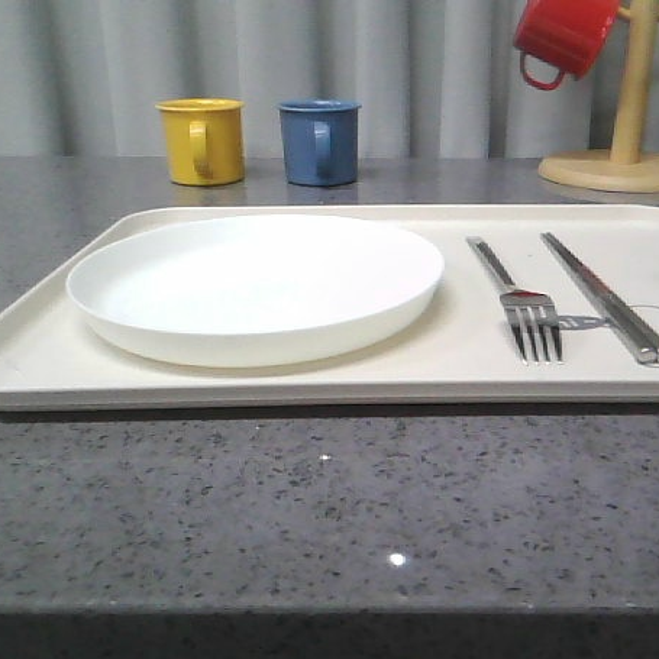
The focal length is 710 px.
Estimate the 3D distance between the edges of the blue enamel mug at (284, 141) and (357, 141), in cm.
6.4
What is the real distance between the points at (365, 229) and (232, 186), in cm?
25.9
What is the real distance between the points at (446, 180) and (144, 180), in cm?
33.2
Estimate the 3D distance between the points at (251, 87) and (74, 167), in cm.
25.4
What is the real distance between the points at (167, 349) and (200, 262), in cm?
14.7
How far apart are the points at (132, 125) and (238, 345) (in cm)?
57.9
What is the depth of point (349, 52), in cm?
79.4
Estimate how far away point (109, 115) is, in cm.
81.9
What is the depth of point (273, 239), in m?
0.44
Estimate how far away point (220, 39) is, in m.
0.80
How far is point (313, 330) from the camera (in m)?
0.28
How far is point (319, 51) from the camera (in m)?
0.80
